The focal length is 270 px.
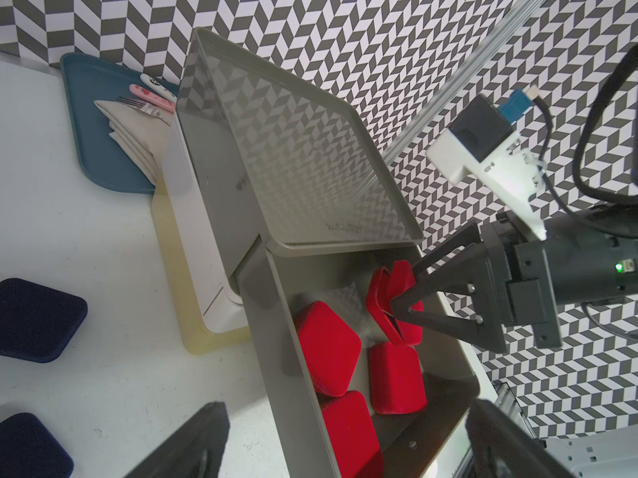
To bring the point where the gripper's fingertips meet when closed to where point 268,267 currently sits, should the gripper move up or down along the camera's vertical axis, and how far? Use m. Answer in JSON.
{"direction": "up", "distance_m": 0.038}

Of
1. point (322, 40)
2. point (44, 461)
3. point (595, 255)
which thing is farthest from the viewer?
point (322, 40)

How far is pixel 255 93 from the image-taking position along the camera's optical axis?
0.810 ft

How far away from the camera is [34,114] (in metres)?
0.341

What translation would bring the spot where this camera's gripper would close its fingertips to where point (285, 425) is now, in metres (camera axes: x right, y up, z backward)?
(-0.027, -0.057, -0.076)

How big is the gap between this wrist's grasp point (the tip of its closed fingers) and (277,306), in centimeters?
8.5

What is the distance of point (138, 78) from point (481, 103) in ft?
1.609

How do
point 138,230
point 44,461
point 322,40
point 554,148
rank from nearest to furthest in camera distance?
point 44,461 < point 138,230 < point 322,40 < point 554,148

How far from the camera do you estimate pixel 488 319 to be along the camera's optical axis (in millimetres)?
170

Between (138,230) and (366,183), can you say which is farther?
(138,230)

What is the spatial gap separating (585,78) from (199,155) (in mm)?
793

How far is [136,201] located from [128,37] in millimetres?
226

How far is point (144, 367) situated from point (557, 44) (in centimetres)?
94.6

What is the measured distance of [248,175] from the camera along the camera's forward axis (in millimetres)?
189

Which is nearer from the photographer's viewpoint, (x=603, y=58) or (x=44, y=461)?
(x=44, y=461)

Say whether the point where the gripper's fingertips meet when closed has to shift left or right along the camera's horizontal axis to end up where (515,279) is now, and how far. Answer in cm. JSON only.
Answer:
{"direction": "right", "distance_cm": 12.3}

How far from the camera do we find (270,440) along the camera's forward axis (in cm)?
30.3

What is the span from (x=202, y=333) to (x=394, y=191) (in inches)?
10.31

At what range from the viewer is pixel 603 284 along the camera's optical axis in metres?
0.154

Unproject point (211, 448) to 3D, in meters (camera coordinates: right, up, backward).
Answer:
(-0.032, -0.060, -0.080)

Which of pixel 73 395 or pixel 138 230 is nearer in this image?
pixel 73 395

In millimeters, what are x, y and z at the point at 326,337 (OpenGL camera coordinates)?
(7, -74, -210)

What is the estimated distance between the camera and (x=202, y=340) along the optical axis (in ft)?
0.919

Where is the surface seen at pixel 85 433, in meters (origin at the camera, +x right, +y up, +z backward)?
(-0.197, -0.154, -0.228)

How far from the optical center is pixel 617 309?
540 mm

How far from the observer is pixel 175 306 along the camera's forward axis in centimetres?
31.5
